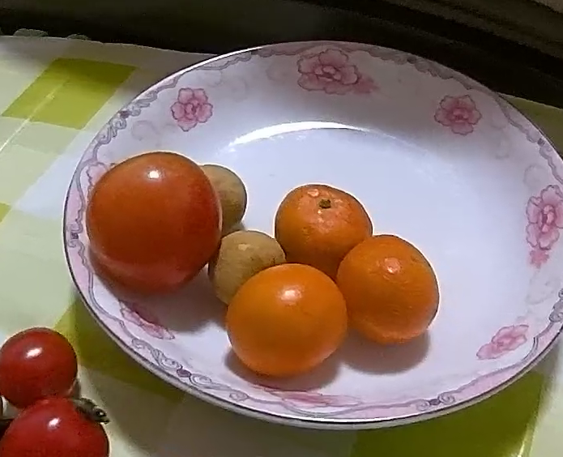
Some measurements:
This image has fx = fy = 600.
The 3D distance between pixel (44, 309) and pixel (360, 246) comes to 11.5cm.
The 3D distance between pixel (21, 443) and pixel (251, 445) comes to 6.8cm.
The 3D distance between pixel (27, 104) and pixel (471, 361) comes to 25.0cm.
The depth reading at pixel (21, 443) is 14.0cm.
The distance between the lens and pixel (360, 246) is 18.2cm.
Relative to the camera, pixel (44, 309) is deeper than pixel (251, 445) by 3.6cm.
